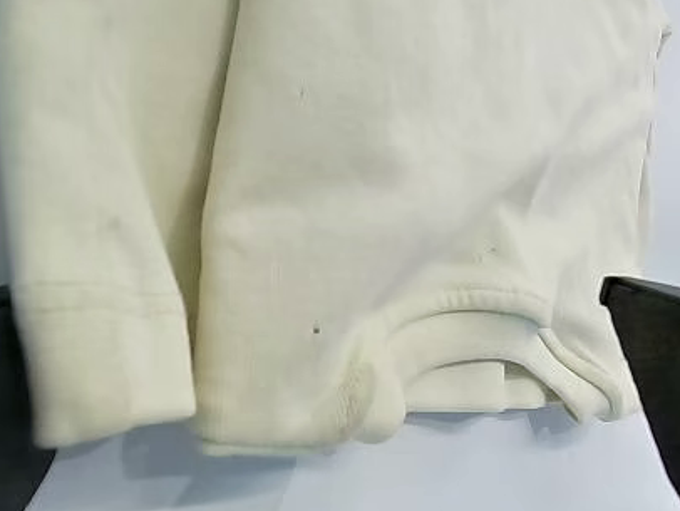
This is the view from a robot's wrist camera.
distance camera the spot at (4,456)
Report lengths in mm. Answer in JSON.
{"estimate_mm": 70}
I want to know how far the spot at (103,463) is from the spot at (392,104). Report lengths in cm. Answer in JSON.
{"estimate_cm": 9.4}
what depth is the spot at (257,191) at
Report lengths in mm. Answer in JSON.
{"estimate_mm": 97}
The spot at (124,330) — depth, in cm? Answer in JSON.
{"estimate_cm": 7.3}
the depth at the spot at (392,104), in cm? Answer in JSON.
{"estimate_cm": 11.6}
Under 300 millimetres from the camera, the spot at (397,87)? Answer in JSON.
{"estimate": true}
